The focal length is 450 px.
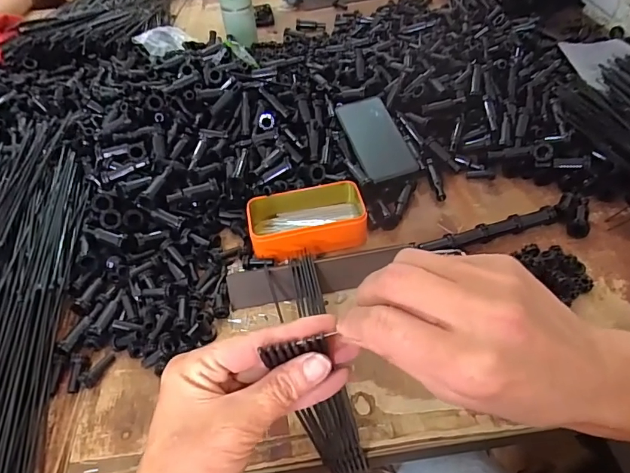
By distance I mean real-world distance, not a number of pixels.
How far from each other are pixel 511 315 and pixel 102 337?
44.3cm

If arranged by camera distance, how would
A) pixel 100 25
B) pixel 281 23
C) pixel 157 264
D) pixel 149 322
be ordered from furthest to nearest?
pixel 281 23 → pixel 100 25 → pixel 157 264 → pixel 149 322

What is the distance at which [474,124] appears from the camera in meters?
0.654

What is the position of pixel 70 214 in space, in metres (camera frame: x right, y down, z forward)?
(-0.315, -0.029, 0.584)

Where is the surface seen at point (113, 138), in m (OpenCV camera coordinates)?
(-0.282, -0.137, 0.632)

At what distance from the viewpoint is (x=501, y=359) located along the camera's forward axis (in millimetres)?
180

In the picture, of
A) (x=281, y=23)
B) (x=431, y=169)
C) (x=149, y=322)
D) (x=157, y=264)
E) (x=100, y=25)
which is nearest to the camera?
(x=149, y=322)

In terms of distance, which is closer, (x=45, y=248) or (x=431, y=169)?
(x=45, y=248)

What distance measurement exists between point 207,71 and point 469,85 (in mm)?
411

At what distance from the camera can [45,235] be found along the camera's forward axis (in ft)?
1.849

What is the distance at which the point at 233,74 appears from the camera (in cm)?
72.1

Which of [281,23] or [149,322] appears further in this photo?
[281,23]

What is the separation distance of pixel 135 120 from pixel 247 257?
0.286 m

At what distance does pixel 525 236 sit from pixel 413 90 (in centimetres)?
27.8

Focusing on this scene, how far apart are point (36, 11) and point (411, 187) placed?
111.0 centimetres

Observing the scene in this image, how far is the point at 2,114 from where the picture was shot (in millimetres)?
727

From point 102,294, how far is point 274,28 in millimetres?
724

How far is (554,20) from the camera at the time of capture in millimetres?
853

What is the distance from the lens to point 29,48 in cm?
87.1

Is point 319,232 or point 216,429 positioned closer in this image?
point 216,429

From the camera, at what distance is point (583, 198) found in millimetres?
570

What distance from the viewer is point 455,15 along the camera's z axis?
83.8 centimetres

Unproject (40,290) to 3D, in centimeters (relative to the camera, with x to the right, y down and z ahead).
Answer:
(-30.6, 6.0, 50.5)
